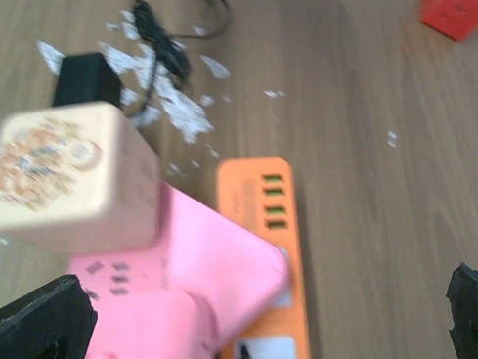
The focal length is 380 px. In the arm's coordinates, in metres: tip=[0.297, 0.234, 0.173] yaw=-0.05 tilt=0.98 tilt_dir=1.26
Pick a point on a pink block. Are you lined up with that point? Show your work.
Pink block: at (179, 310)
Spot straight below the gripper: (200, 322)
Offset right in the picture ~ -0.009 m
Offset up in the picture ~ 0.005 m
Picture right, in the arm's axes = (cos(yaw), sin(yaw)) = (cos(-0.05), sin(-0.05)) = (0.999, -0.050)
Picture up, in the arm's axes = (-sin(yaw), cos(yaw)) = (0.050, 0.999)
Move = offset right * picture right + offset up * picture up = -0.009 * (0.999, -0.050) + 0.005 * (0.050, 0.999) = (-0.009, 0.005) m
New position = tip + move = (0.297, 0.234) + (-0.009, 0.005) = (0.288, 0.239) m
Distance to move = sqrt((-0.009)**2 + 0.005**2) = 0.010 m
Lined up (within 0.02 m)? 0.010 < 0.02, so yes
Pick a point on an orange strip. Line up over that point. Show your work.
Orange strip: at (255, 184)
Spot straight below the gripper: (200, 322)
Offset right in the picture ~ 0.038 m
Offset up in the picture ~ 0.088 m
Picture right, in the arm's axes = (cos(yaw), sin(yaw)) = (cos(-0.05), sin(-0.05)) = (0.999, -0.050)
Picture up, in the arm's axes = (-sin(yaw), cos(yaw)) = (0.050, 0.999)
Move = offset right * picture right + offset up * picture up = 0.038 * (0.999, -0.050) + 0.088 * (0.050, 0.999) = (0.042, 0.086) m
New position = tip + move = (0.297, 0.234) + (0.042, 0.086) = (0.339, 0.320) m
Distance to move = sqrt(0.042**2 + 0.086**2) = 0.096 m
Lined up already (within 0.02 m)? 0.096 >= 0.02, so no
